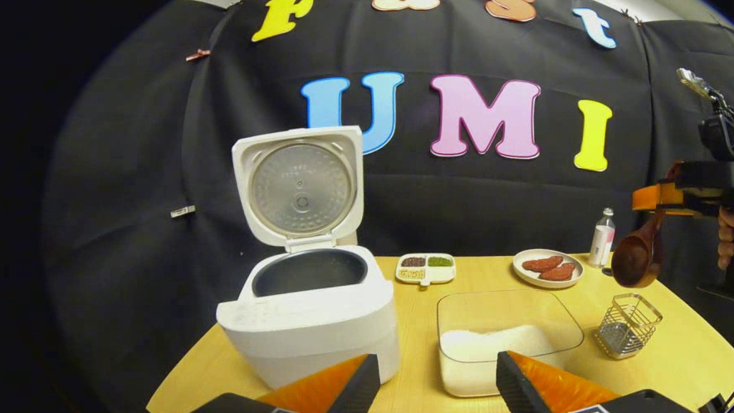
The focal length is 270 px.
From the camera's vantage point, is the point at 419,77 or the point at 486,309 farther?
the point at 419,77

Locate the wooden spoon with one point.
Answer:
[637, 257]

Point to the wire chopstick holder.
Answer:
(628,325)

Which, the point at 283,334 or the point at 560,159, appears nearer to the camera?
the point at 283,334

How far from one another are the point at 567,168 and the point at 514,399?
0.85m

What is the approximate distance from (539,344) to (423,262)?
42.5 centimetres

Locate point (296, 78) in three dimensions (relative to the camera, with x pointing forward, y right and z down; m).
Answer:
(0.798, -0.269, -0.497)

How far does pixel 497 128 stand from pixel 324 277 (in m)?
0.67

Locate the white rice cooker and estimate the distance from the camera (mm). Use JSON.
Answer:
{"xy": [310, 311], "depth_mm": 259}

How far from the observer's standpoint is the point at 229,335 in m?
0.24

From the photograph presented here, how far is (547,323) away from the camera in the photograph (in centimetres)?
35.3

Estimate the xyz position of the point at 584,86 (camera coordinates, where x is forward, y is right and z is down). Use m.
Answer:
(0.584, 0.681, -0.506)

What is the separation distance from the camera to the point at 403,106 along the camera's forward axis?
30.00 inches

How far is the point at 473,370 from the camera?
0.784 feet

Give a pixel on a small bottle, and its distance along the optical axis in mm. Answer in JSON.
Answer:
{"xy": [603, 237], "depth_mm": 506}

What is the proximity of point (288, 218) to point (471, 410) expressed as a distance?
0.48 metres

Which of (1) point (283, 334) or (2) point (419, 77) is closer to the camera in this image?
(1) point (283, 334)

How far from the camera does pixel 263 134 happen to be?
0.85 meters

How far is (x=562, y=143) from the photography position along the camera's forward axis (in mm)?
654

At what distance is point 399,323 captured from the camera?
47.2 centimetres

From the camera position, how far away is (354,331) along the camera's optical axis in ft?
0.83
